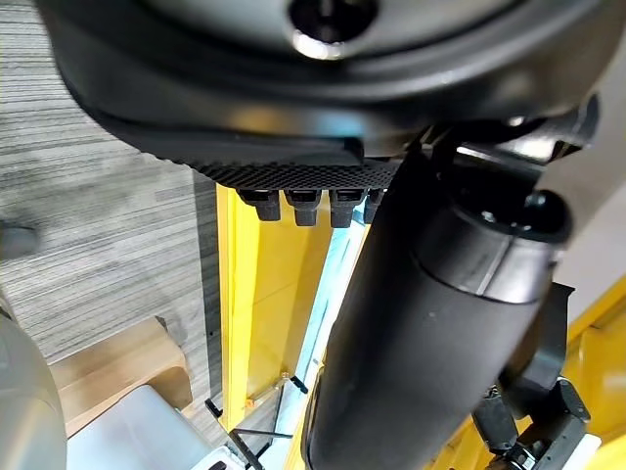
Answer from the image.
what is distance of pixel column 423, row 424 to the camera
Pixel column 423, row 424 lies at roughly 7.4cm from the camera.

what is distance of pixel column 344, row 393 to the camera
Pixel column 344, row 393 lies at roughly 8.0cm from the camera.

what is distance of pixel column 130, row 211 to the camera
Pixel column 130, row 211 lies at roughly 71.9cm from the camera.

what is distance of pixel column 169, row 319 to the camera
Pixel column 169, row 319 lies at roughly 100.1cm from the camera.

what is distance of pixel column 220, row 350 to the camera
Pixel column 220, row 350 lies at roughly 132.6cm from the camera.

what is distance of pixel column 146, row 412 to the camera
Pixel column 146, row 412 lies at roughly 71.2cm from the camera.

